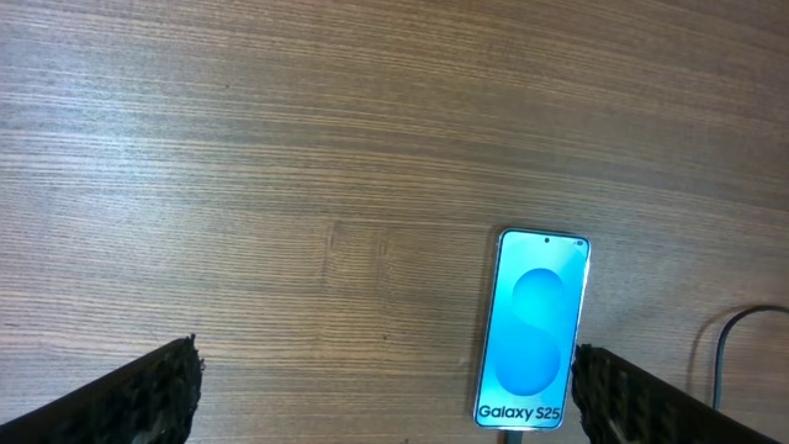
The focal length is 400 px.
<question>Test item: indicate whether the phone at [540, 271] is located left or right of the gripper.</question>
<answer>Right.</answer>
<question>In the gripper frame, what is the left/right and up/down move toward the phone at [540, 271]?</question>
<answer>Right 10.5 centimeters / down 8.5 centimeters.</answer>
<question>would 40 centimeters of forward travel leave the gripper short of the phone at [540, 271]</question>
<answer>Nope.</answer>
